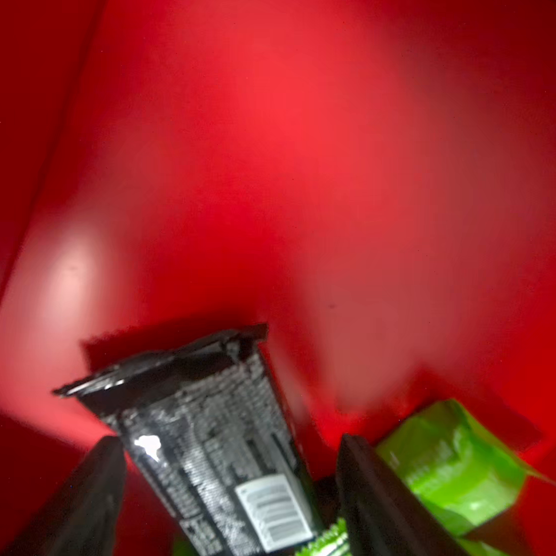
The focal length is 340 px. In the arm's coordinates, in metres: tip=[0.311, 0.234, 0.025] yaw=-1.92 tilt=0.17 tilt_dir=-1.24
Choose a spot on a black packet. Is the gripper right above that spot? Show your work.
Black packet: pixel (200, 406)
Going straight down, the gripper lands at: (231, 452)
Gap right in the picture ≈ -0.008 m
Gap up in the picture ≈ 0.022 m
Picture right, in the arm's axes = (cos(yaw), sin(yaw)) = (cos(-1.92), sin(-1.92)) = (-0.342, -0.940)
Picture up, in the arm's axes = (-sin(yaw), cos(yaw)) = (0.940, -0.342)
Move = gap right · picture right + gap up · picture up = -0.008 · (-0.342, -0.940) + 0.022 · (0.940, -0.342) = (0.023, 0.000) m
New position = tip + move = (0.311, 0.234) + (0.023, 0.000) = (0.334, 0.234) m
Distance to move = √(0.023² + 0.000²) = 0.023 m
Lined up (within 0.02 m)? 0.023 ≥ 0.02, so no
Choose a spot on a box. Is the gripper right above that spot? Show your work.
Box: pixel (277, 121)
Going straight down, the gripper lands at: (231, 452)
Gap right in the picture ≈ 0.011 m
Gap up in the picture ≈ 0.082 m
Picture right, in the arm's axes = (cos(yaw), sin(yaw)) = (cos(-1.92), sin(-1.92)) = (-0.342, -0.940)
Picture up, in the arm's axes = (-sin(yaw), cos(yaw)) = (0.940, -0.342)
Move = gap right · picture right + gap up · picture up = 0.011 · (-0.342, -0.940) + 0.082 · (0.940, -0.342) = (0.073, -0.038) m
New position = tip + move = (0.311, 0.234) + (0.073, -0.038) = (0.384, 0.196) m
Distance to move = √(0.073² + (-0.038)²) = 0.082 m
Lined up (within 0.02 m)? 0.082 ≥ 0.02, so no
